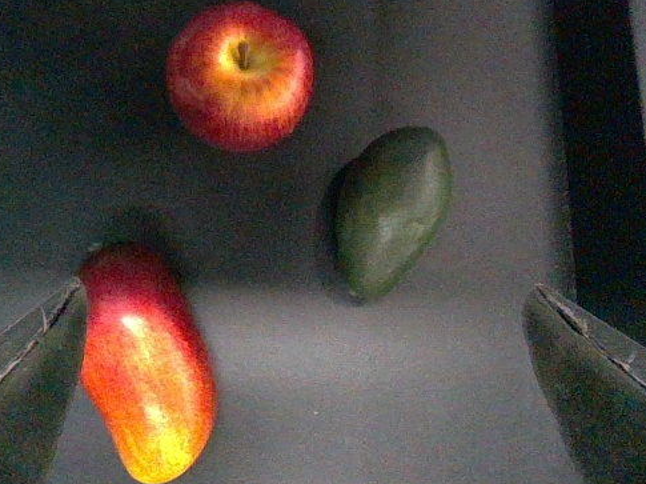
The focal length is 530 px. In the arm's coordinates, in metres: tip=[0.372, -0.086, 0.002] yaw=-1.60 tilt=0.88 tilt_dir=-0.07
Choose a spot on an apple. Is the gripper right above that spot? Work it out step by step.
Apple: pixel (239, 76)
Going straight down, the gripper lands at: (252, 353)
Gap right in the image ≈ -0.013 m
Gap up in the image ≈ 0.135 m
Image right, in the arm's axes = (cos(yaw), sin(yaw)) = (cos(-1.60), sin(-1.60)) = (-0.029, -1.000)
Image up, in the arm's axes = (-sin(yaw), cos(yaw)) = (1.000, -0.029)
Move = gap right × image right + gap up × image up = -0.013 × (-0.029, -1.000) + 0.135 × (1.000, -0.029) = (0.135, 0.009) m
Target = tip + move = (0.372, -0.086) + (0.135, 0.009) = (0.507, -0.077) m
Distance to move = √(0.135² + 0.009²) = 0.135 m
Lined up (within 0.02 m)? 0.135 ≥ 0.02, so no
